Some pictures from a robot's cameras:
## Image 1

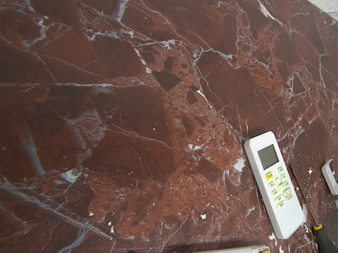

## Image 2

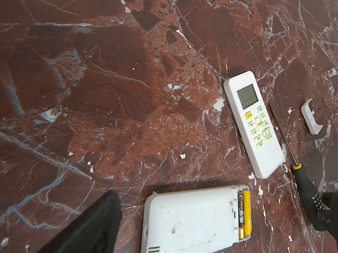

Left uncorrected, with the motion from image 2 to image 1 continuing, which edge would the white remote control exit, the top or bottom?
bottom
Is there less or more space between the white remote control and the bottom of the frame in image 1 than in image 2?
less
